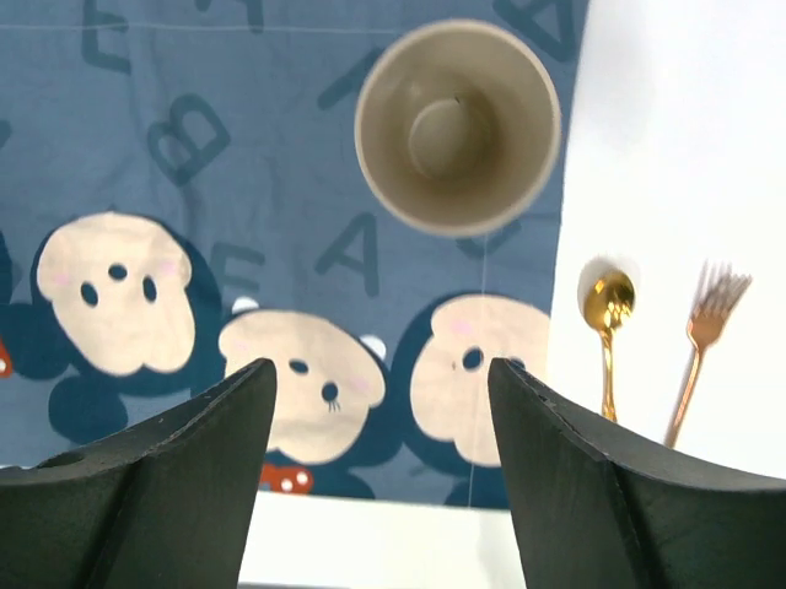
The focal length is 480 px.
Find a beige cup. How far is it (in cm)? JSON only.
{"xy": [457, 117], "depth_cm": 32.0}
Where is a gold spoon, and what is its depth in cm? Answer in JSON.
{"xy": [609, 301], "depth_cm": 32.6}
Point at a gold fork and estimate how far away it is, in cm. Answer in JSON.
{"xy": [721, 288], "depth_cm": 33.6}
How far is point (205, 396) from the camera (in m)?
0.108
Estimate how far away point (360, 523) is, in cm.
41.9
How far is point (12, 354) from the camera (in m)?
0.404
